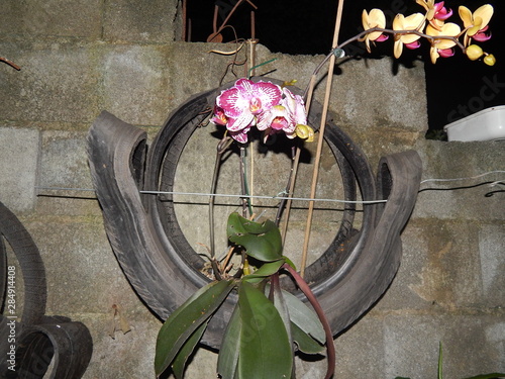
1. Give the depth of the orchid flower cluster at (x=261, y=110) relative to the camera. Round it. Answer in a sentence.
It's about 1.3 metres away.
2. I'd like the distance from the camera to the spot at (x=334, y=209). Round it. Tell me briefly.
1.6 metres or so.
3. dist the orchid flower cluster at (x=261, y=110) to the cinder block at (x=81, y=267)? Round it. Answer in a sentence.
My estimate is 0.5 metres.
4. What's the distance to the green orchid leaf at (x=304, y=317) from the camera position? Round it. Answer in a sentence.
I'd estimate 1.3 metres.
